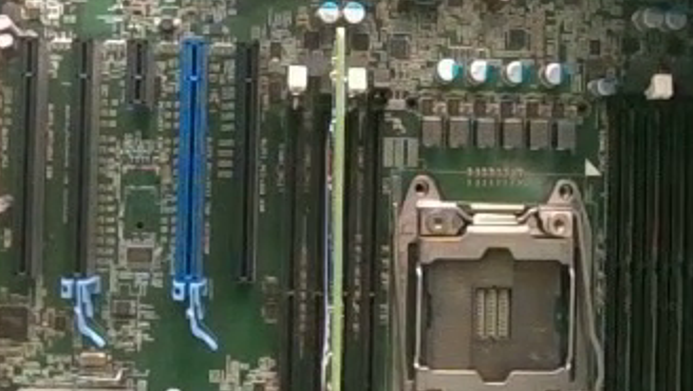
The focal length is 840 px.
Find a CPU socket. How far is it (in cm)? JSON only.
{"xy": [493, 277], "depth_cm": 31.7}
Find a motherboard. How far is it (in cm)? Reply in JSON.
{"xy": [220, 159], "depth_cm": 31.7}
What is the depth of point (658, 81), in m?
0.304
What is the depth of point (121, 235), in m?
0.316
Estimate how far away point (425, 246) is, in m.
0.314
